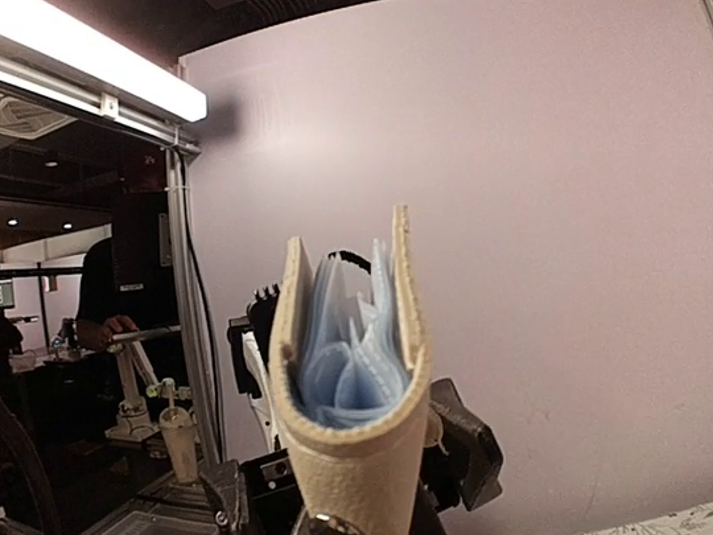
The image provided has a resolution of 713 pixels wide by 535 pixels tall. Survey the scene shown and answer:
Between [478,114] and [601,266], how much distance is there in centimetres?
30.9

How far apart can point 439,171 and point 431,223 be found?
0.084 m

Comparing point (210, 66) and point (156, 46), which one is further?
point (156, 46)

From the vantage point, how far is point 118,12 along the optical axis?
2.109m

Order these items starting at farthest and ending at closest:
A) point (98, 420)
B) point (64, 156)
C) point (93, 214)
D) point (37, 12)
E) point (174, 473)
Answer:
point (93, 214), point (64, 156), point (98, 420), point (174, 473), point (37, 12)

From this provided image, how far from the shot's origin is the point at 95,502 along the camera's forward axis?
7.010 ft

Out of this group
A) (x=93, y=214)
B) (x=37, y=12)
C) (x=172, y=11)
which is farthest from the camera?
(x=93, y=214)

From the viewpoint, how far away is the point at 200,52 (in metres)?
0.772

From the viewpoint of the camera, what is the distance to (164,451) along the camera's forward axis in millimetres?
1189

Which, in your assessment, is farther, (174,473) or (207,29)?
(207,29)

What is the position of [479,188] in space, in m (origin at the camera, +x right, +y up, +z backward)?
(0.191, 0.122, -0.672)

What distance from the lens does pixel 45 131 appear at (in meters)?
3.345

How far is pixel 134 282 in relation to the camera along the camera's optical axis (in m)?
0.874

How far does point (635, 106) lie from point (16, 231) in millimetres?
5308

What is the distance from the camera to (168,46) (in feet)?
8.360

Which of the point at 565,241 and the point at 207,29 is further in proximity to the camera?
the point at 207,29

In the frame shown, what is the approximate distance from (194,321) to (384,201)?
1.286ft

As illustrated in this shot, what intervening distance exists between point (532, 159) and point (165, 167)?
0.645 meters

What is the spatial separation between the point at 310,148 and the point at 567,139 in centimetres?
41.7

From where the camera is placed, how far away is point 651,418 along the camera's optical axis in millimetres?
616

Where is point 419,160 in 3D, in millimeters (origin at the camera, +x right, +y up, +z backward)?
(98, 168, -690)

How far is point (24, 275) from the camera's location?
3.066m

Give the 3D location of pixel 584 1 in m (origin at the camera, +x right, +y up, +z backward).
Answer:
(0.392, 0.455, -0.612)
